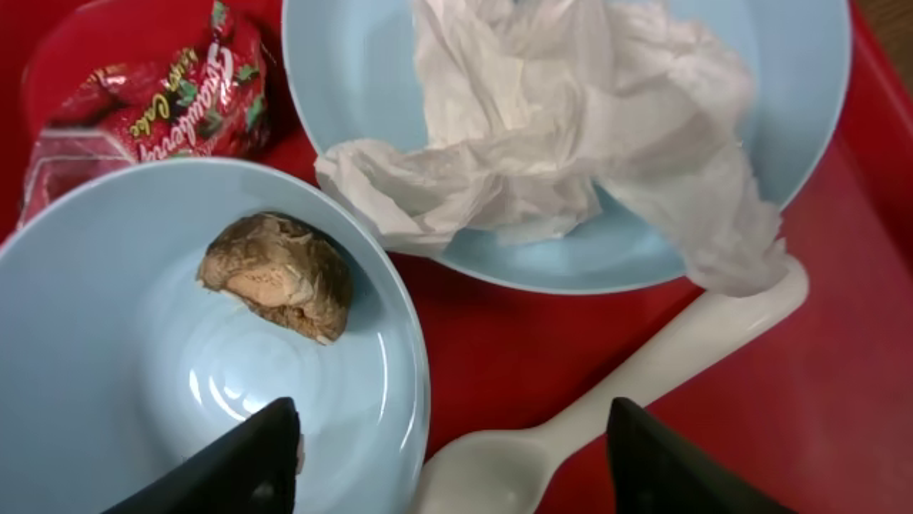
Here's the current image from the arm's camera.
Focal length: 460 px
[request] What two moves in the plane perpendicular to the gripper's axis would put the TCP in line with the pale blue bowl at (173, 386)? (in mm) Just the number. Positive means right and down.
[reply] [-89, 28]
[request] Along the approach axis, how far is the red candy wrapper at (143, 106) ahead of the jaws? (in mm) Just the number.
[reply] 93
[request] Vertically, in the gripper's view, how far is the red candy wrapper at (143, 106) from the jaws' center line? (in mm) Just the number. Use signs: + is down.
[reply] -50
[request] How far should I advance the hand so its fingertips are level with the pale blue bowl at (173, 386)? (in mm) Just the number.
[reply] 42
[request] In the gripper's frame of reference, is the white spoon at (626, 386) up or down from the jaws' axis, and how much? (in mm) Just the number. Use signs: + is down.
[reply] 30
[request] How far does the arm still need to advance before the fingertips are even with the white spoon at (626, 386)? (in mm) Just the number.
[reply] 45
